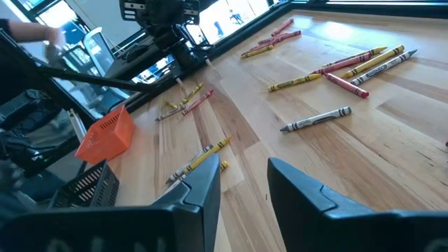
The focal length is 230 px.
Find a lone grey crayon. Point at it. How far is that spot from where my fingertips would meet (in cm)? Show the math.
Where the fingertips would meet: pixel (250, 165), depth: about 10.9 cm
Lone grey crayon: pixel (316, 120), depth: about 29.7 cm
Forward = object depth - fingertip depth = 29.7 - 10.9 = 18.8 cm
Right of the fingertips: about 10.6 cm
Down from the fingertips: about -2.6 cm
Distance = sqrt(forward^2 + right^2 + down^2) = sqrt(18.8^2 + 10.6^2 + (-2.6)^2) = 21.7 cm
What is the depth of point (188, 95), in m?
0.580
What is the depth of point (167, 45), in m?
0.654
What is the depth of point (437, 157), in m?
0.199
